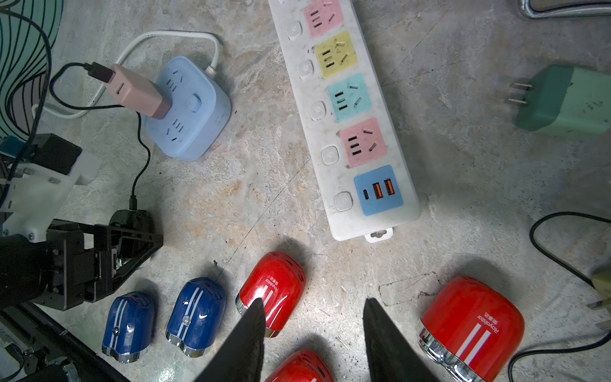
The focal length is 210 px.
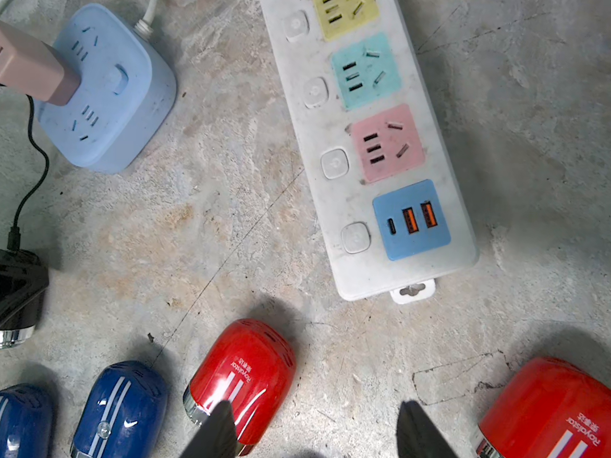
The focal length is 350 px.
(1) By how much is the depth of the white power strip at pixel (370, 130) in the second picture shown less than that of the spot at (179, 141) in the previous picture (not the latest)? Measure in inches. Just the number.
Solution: 1.9
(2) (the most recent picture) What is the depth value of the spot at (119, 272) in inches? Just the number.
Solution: 10.9
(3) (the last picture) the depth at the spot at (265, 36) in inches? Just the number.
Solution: 9.9
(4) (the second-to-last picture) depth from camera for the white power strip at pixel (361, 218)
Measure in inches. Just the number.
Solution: 7.4
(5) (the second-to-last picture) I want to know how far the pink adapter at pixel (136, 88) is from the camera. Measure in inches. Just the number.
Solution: 8.5
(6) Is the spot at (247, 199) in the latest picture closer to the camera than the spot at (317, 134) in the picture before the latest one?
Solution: No
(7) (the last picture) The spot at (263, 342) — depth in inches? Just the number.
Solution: 8.5
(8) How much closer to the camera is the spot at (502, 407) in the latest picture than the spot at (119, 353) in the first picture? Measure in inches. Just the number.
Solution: 2.9
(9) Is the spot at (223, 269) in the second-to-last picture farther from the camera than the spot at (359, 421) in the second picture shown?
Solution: Yes
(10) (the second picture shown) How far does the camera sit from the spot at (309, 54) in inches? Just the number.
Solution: 8.2
